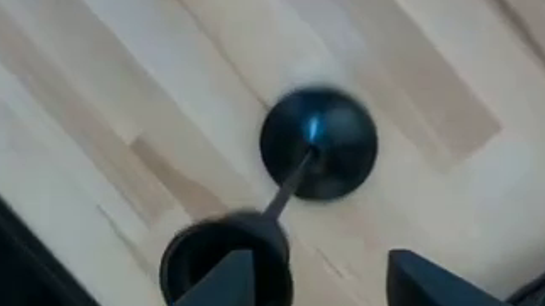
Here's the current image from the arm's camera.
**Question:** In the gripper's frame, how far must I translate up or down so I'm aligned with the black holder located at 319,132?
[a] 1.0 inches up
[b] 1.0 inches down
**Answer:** b

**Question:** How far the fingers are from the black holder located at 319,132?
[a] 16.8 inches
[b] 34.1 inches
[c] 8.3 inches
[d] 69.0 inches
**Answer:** c

